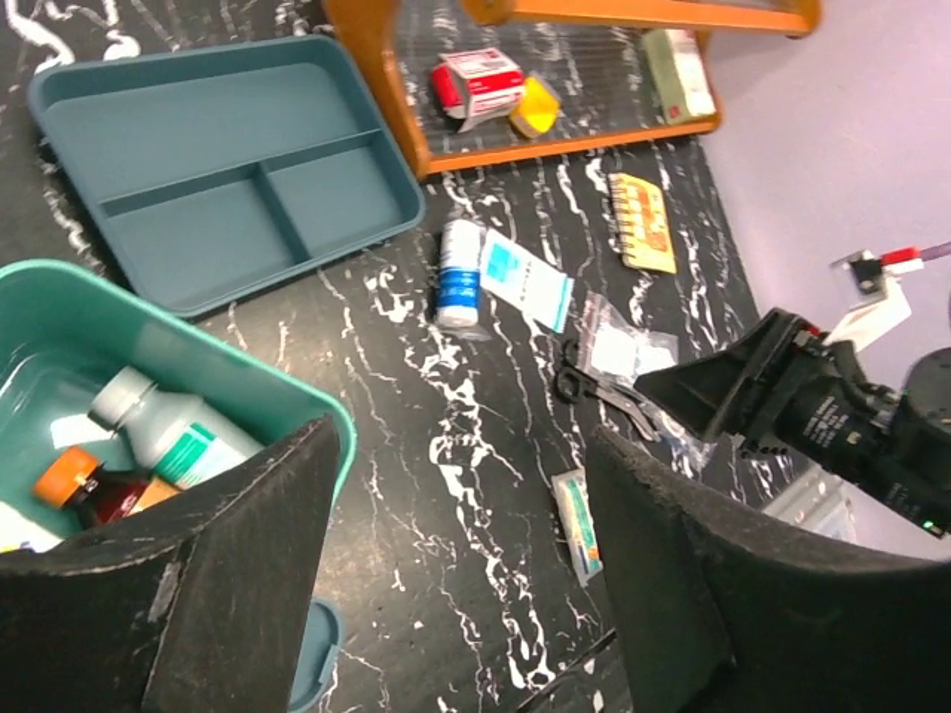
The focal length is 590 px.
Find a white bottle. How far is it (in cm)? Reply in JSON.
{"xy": [180, 437], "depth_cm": 30.2}
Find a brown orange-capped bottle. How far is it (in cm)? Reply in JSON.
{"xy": [104, 496], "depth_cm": 28.3}
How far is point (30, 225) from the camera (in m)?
0.32
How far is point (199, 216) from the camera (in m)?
0.38
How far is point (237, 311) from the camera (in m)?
0.38
